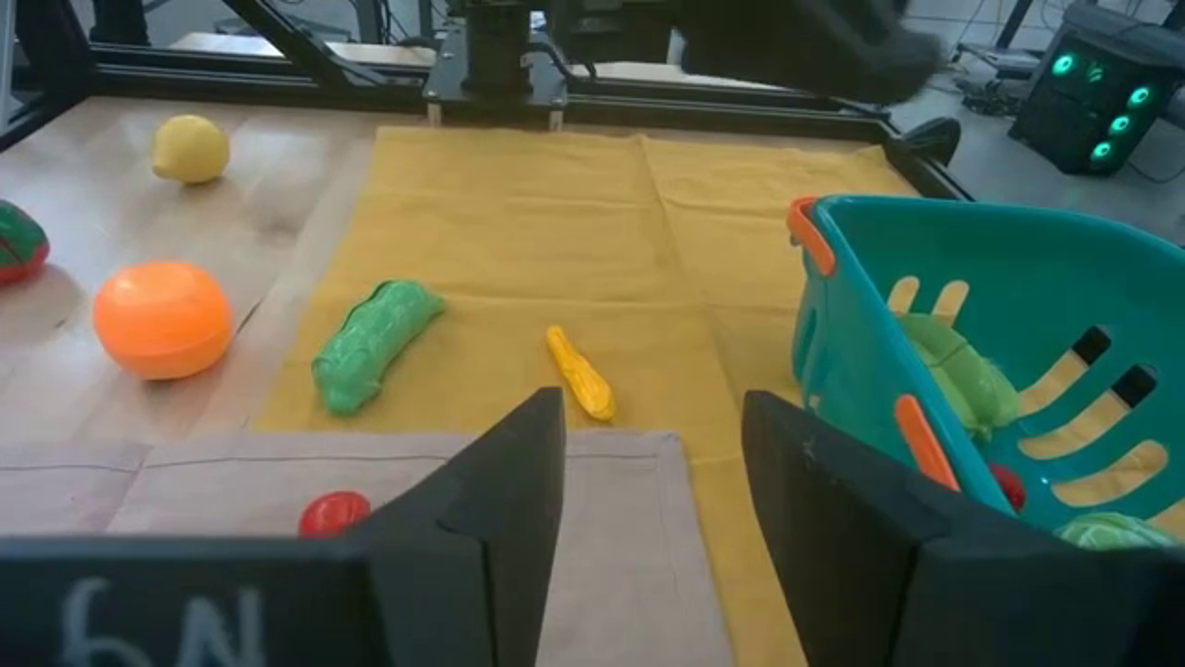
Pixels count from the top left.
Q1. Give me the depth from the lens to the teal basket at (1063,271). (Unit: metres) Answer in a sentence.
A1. The distance between the lens and the teal basket at (1063,271) is 0.289 m.

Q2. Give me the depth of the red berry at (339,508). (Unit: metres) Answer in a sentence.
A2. The distance between the lens and the red berry at (339,508) is 0.221 m.

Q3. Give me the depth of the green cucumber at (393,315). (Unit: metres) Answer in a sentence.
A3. The distance between the lens and the green cucumber at (393,315) is 0.297 m.

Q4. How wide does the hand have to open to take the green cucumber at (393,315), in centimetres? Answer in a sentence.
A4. A grasp on the green cucumber at (393,315) requires a jaw opening of about 2.8 cm.

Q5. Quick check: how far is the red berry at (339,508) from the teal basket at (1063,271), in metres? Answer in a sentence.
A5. The distance separating the red berry at (339,508) and the teal basket at (1063,271) is roughly 0.342 m.

